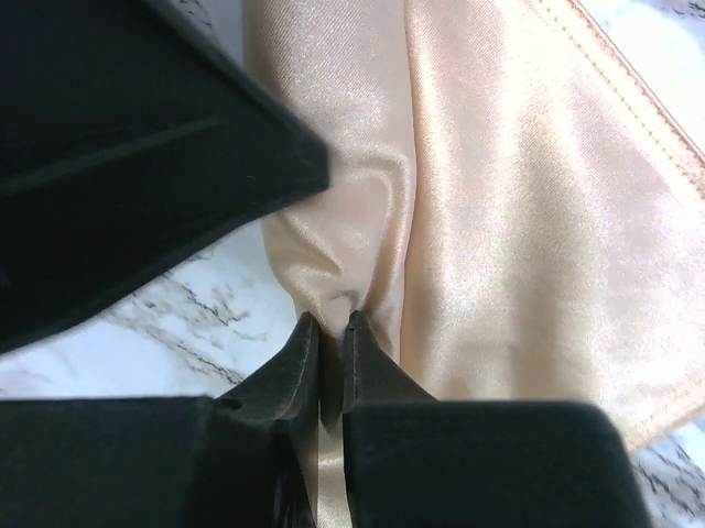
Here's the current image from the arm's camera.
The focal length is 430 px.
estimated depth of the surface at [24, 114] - 63 mm
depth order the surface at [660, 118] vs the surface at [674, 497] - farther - the surface at [674, 497]
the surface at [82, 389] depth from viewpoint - 197 mm
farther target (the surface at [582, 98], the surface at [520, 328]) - the surface at [520, 328]
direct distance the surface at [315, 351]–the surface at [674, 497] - 150 mm
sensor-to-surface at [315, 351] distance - 108 mm
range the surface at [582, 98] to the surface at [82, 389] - 231 mm
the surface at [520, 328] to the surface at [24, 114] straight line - 142 mm
